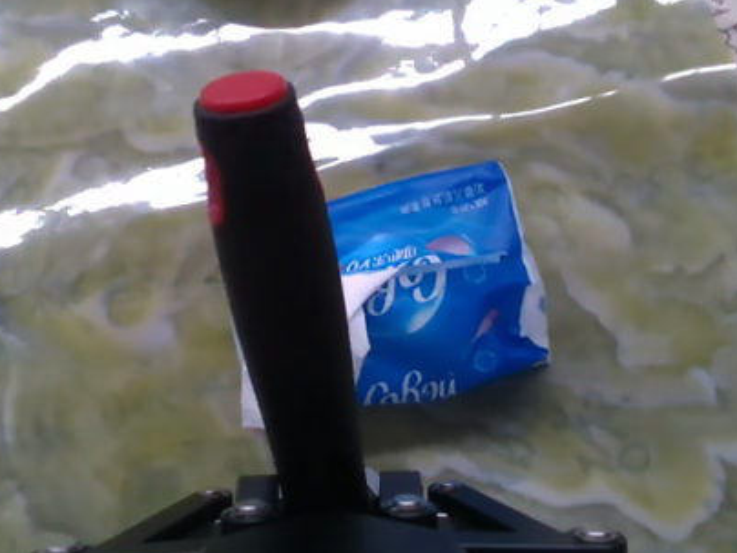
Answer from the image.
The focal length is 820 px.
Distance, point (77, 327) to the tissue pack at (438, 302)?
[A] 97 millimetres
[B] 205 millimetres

[B] 205 millimetres

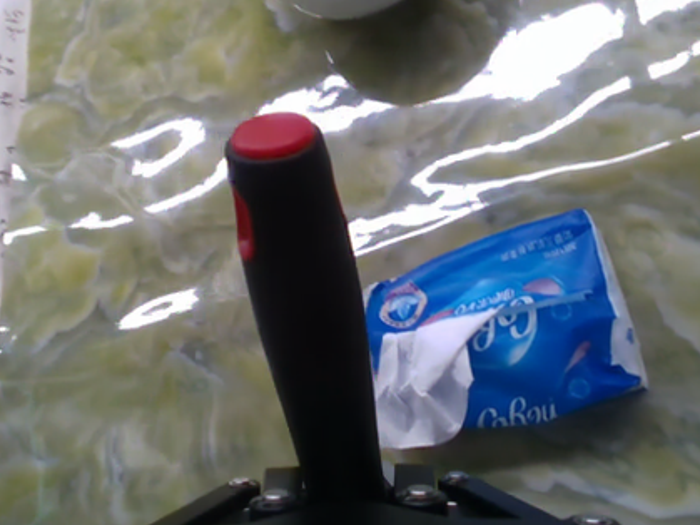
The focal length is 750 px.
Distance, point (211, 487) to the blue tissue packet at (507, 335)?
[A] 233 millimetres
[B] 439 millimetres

[A] 233 millimetres

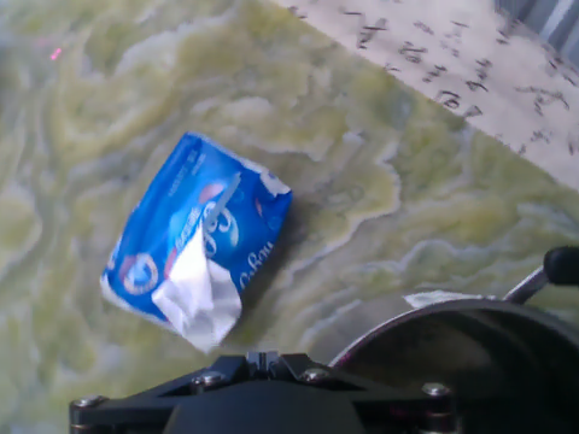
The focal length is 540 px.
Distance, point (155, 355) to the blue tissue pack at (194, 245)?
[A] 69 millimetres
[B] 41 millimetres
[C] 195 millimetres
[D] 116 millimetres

[D] 116 millimetres

